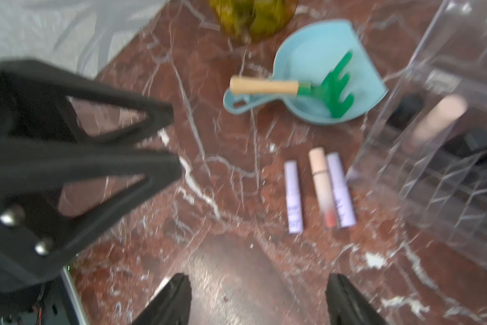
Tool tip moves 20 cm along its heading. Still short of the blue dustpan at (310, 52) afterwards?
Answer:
Yes.
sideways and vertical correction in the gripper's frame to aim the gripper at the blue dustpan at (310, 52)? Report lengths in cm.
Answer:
Right 8 cm / up 6 cm.
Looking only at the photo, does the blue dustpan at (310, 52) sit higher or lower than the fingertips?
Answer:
Higher.
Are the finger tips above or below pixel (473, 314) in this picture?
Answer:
Above.
